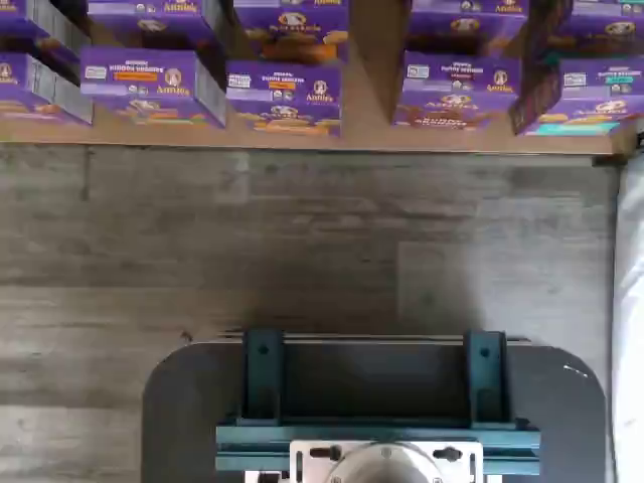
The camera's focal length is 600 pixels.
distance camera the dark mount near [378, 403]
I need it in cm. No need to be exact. Approx. 68 cm
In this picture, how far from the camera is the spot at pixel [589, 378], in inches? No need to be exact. Approx. 26 in
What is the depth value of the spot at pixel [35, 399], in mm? Approx. 1016 mm
